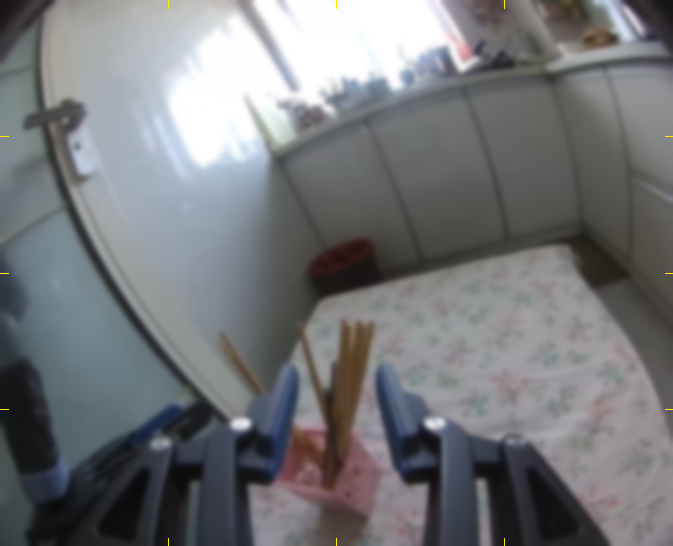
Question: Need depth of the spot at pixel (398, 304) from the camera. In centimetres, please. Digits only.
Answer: 55.4

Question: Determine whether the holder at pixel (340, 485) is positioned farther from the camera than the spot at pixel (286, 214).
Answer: No

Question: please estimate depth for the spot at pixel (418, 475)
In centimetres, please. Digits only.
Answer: 6.5

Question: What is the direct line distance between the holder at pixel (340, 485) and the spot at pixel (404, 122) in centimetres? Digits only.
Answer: 106.5

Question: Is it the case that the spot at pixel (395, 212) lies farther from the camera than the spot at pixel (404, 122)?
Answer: Yes

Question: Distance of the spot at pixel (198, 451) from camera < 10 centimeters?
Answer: Yes

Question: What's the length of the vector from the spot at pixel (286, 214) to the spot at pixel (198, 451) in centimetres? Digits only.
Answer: 102.4

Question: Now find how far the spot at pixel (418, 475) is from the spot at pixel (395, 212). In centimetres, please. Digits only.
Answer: 108.7

